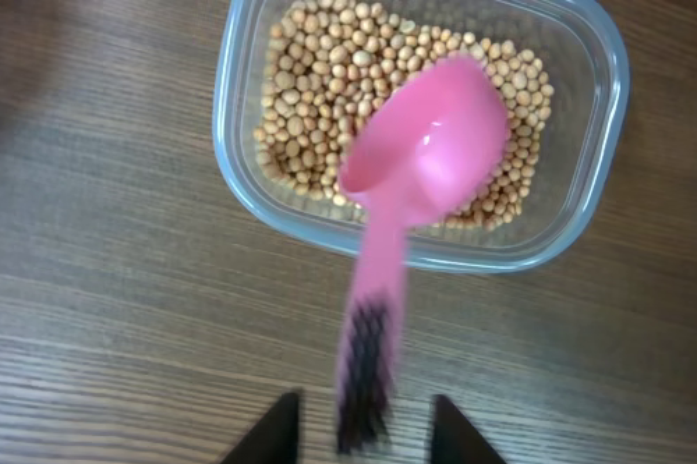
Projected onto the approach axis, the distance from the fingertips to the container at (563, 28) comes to 13.1 cm.
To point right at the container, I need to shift 7.9 cm right and 7.7 cm up.
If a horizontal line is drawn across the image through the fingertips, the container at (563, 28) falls above it.
